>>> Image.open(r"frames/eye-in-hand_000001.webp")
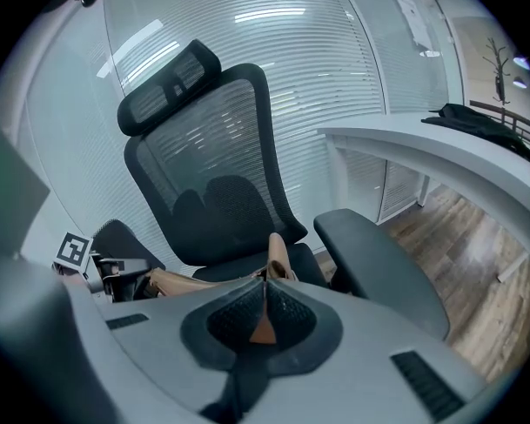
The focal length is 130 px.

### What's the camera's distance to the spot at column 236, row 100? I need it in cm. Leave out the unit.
26.6

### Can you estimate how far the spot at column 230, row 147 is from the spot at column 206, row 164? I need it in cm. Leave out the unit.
8.6

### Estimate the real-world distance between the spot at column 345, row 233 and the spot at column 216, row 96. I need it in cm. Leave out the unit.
42.2

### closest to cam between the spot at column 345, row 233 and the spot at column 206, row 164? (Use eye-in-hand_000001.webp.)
spot at column 345, row 233

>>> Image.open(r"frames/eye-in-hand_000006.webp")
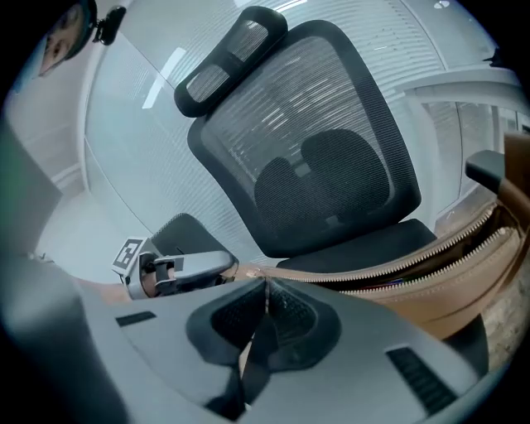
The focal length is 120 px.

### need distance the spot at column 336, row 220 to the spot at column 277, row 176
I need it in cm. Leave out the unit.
18.7

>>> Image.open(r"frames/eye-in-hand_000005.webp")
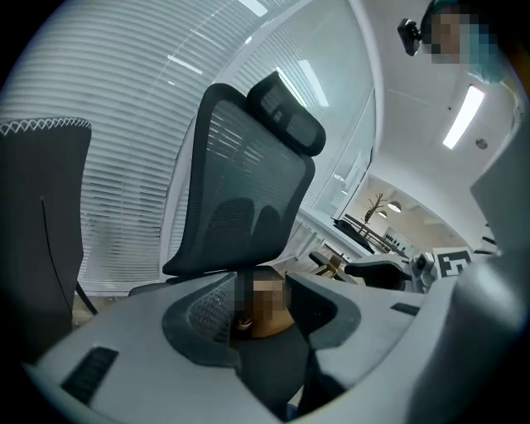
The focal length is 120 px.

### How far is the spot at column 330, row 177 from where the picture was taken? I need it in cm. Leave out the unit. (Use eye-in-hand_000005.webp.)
112.2

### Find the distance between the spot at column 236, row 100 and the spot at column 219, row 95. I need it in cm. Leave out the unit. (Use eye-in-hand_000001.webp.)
5.3

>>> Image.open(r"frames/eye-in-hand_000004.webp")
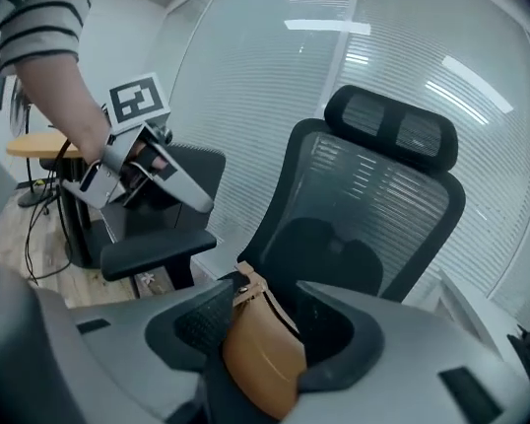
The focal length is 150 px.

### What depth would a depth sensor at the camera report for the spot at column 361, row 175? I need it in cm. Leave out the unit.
34.9

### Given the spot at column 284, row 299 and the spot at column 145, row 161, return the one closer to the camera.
spot at column 145, row 161

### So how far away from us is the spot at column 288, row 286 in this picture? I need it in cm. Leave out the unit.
41.7

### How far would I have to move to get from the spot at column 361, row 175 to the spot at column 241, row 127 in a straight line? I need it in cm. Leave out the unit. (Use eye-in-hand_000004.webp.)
55.5

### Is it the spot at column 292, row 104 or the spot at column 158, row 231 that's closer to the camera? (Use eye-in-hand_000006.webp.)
spot at column 292, row 104

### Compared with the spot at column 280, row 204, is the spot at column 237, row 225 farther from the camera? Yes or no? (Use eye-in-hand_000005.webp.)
no

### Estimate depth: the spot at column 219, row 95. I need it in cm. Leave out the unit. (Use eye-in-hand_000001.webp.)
26.4

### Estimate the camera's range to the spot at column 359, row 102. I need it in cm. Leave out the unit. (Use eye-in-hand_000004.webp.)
31.4

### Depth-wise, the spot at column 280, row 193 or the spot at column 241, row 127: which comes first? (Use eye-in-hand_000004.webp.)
spot at column 280, row 193

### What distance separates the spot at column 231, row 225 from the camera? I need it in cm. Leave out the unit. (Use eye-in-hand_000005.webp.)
36.0

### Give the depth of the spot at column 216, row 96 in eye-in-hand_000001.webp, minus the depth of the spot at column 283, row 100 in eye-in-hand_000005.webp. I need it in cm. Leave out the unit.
-6.4

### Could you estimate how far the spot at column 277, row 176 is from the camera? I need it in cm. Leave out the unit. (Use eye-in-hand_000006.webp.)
29.3

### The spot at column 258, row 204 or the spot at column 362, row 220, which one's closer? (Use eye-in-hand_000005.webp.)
spot at column 258, row 204

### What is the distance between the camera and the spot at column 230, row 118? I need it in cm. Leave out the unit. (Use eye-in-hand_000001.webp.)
28.6

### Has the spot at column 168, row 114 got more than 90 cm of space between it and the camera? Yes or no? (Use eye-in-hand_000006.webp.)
no

